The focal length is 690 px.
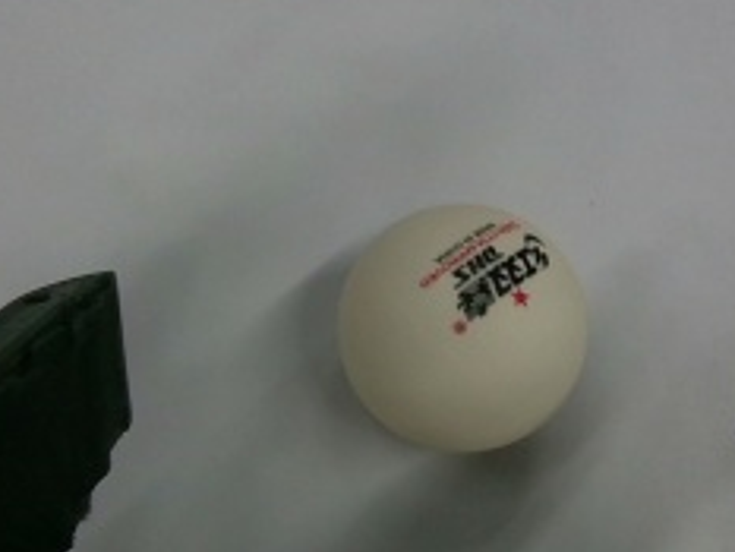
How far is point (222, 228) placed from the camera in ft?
0.452

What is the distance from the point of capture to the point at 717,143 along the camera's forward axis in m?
0.152

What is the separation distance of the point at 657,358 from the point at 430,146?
0.207 ft

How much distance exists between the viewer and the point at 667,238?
14.3 cm

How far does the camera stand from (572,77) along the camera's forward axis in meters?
0.156

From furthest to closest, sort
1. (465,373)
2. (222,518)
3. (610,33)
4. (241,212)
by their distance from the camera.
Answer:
(610,33) > (241,212) > (222,518) > (465,373)

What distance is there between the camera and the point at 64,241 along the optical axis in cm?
13.5

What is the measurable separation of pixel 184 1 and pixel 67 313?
0.333 feet

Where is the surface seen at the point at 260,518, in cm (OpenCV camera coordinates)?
(-1.9, 4.2, 11.9)

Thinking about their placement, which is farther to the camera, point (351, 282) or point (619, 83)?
point (619, 83)

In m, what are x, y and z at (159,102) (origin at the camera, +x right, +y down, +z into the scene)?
(-0.045, -0.037, 0.148)

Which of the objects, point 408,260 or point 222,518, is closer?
point 408,260

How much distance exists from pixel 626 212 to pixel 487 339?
6.7cm

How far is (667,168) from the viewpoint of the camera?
5.85 inches

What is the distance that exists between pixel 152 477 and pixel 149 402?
0.044ft

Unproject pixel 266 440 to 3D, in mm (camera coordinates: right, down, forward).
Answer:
(-18, 30, 123)

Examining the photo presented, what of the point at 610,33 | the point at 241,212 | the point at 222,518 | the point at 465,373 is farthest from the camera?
the point at 610,33

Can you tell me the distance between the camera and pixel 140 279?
133mm

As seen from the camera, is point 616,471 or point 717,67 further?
point 717,67

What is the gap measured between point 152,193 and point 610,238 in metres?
0.095

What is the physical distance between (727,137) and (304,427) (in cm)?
11.3

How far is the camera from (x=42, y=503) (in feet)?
0.247

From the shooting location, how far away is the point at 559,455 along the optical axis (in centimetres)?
12.5
